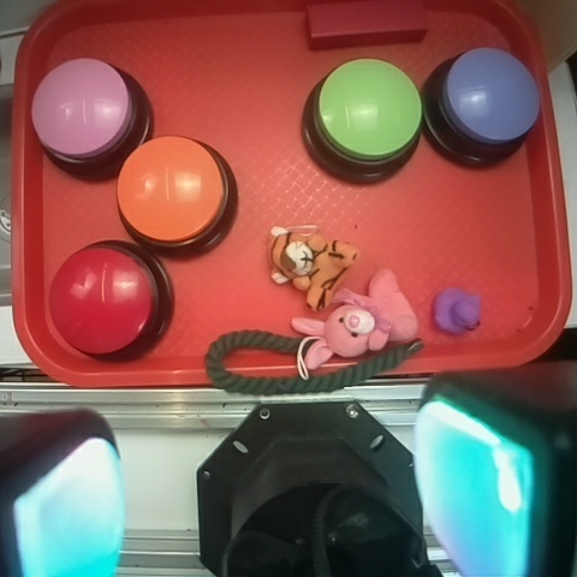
Does the small purple toy near (459, 311) stretch wider than 0.054 metres? True or false? -> False.
Measure the width of the pink button near (83, 111) from the image. Tell me briefly. -> Just about 0.072 metres.
Estimate the true distance between the red tray near (522, 241) and the pink pig near (356, 319). Answer in a sentence. -> It comes to 0.150 metres.
need distance the pink button near (83, 111) to the red button near (105, 299)
Tell me briefly. -> Roughly 0.129 metres.
I'm wondering whether the orange button near (173, 189) is less wide than 0.043 metres. True or false? -> False.
